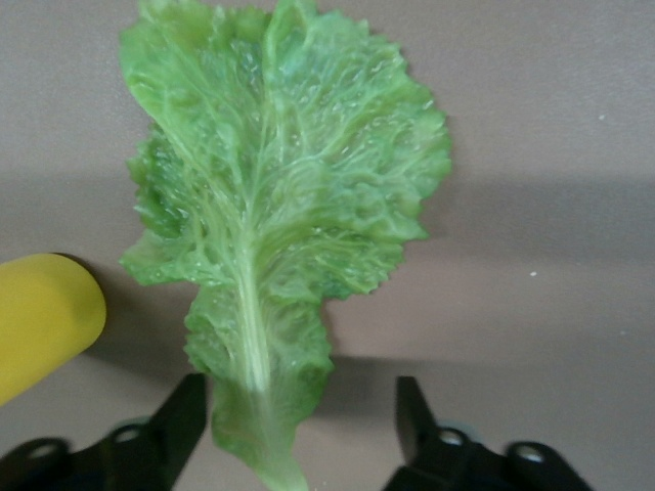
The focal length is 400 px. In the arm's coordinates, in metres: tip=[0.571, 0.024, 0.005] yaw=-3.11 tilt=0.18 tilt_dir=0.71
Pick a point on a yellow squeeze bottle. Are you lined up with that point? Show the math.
Yellow squeeze bottle: at (53, 311)
Where the gripper would land: (303, 391)
Gap right in the image ~ -0.091 m
Gap up in the image ~ 0.040 m
Image right, in the arm's axes = (cos(yaw), sin(yaw)) = (cos(-3.11), sin(-3.11)) = (-1.000, -0.032)
Image up, in the arm's axes = (-sin(yaw), cos(yaw)) = (0.032, -1.000)
Move = gap right * image right + gap up * image up = -0.091 * (-1.000, -0.032) + 0.040 * (0.032, -1.000) = (0.092, -0.037) m
Target = tip + move = (0.571, 0.024) + (0.092, -0.037) = (0.663, -0.013) m
Length of the move = sqrt(0.092**2 + (-0.037)**2) = 0.099 m
Lined up (within 0.02 m)? 0.099 >= 0.02, so no
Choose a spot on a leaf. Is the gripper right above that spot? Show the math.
Leaf: at (290, 161)
Where the gripper would land: (303, 391)
Gap right in the image ~ 0.000 m
Gap up in the image ~ 0.094 m
Image right, in the arm's axes = (cos(yaw), sin(yaw)) = (cos(-3.11), sin(-3.11)) = (-1.000, -0.032)
Image up, in the arm's axes = (-sin(yaw), cos(yaw)) = (0.032, -1.000)
Move = gap right * image right + gap up * image up = 0.000 * (-1.000, -0.032) + 0.094 * (0.032, -1.000) = (0.003, -0.094) m
Target = tip + move = (0.571, 0.024) + (0.003, -0.094) = (0.574, -0.070) m
Length of the move = sqrt(0.003**2 + (-0.094)**2) = 0.094 m
Lined up (within 0.02 m)? 0.094 >= 0.02, so no
